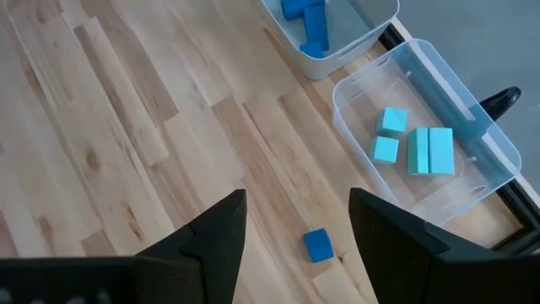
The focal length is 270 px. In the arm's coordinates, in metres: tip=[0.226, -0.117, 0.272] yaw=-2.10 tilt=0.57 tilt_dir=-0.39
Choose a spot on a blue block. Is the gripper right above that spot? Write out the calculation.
Blue block: at (315, 237)
Where the gripper would land: (300, 207)
Gap right in the picture: about 0.021 m
Gap up in the picture: about -0.041 m
Picture right, in the arm's axes = (cos(yaw), sin(yaw)) = (cos(-2.10), sin(-2.10)) = (-0.505, -0.863)
Picture up, in the arm's axes = (-sin(yaw), cos(yaw)) = (0.863, -0.505)
Move = gap right * picture right + gap up * picture up = 0.021 * (-0.505, -0.863) + (-0.041) * (0.863, -0.505) = (-0.046, 0.003) m
Target = tip + move = (0.226, -0.117) + (-0.046, 0.003) = (0.180, -0.114) m
Distance to move = sqrt((-0.046)^2 + 0.003^2) = 0.046 m
Lined up (within 0.02 m)? 0.046 >= 0.02, so no
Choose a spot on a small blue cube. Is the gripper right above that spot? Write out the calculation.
Small blue cube: at (392, 118)
Where the gripper would land: (300, 207)
Gap right in the picture: about 0.125 m
Gap up in the picture: about 0.116 m
Picture right, in the arm's axes = (cos(yaw), sin(yaw)) = (cos(-2.10), sin(-2.10)) = (-0.505, -0.863)
Picture up, in the arm's axes = (-sin(yaw), cos(yaw)) = (0.863, -0.505)
Move = gap right * picture right + gap up * picture up = 0.125 * (-0.505, -0.863) + 0.116 * (0.863, -0.505) = (0.037, -0.166) m
Target = tip + move = (0.226, -0.117) + (0.037, -0.166) = (0.263, -0.283) m
Distance to move = sqrt(0.037^2 + (-0.166)^2) = 0.170 m
Lined up (within 0.02 m)? 0.170 >= 0.02, so no
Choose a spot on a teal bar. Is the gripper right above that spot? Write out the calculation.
Teal bar: at (441, 134)
Where the gripper would land: (300, 207)
Gap right in the picture: about 0.187 m
Gap up in the picture: about 0.093 m
Picture right, in the arm's axes = (cos(yaw), sin(yaw)) = (cos(-2.10), sin(-2.10)) = (-0.505, -0.863)
Picture up, in the arm's axes = (-sin(yaw), cos(yaw)) = (0.863, -0.505)
Move = gap right * picture right + gap up * picture up = 0.187 * (-0.505, -0.863) + 0.093 * (0.863, -0.505) = (-0.014, -0.208) m
Target = tip + move = (0.226, -0.117) + (-0.014, -0.208) = (0.212, -0.325) m
Distance to move = sqrt((-0.014)^2 + (-0.208)^2) = 0.208 m
Lined up (within 0.02 m)? 0.208 >= 0.02, so no
